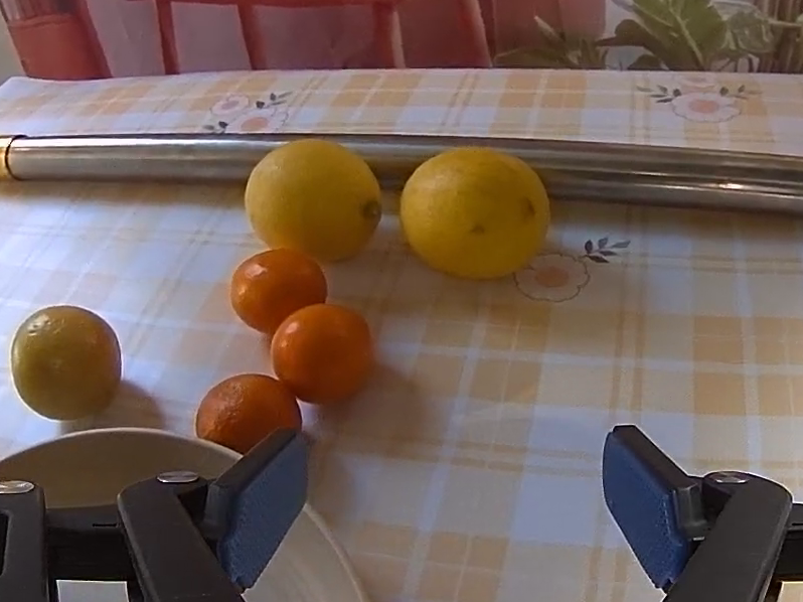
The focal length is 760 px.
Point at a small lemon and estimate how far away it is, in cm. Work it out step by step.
Position in the image: (308, 194)
Edges: (248, 179), (379, 216)
Size in the image = sqrt((379 - 248)^2 + (216 - 179)^2) = 136 px
True size: about 6.0 cm
Depth = focal length * true size / size in the image = 760 * 6.0 / 136 = 33.5 cm
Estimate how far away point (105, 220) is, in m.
0.388
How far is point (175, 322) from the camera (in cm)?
32.2
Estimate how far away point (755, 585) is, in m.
0.068
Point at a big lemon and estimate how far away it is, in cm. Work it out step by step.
Position in the image: (476, 212)
Edges: (399, 213), (548, 213)
Size in the image = 548 - 399 = 149 px
True size: about 5.9 cm
Depth = focal length * true size / size in the image = 760 * 5.9 / 149 = 30.1 cm
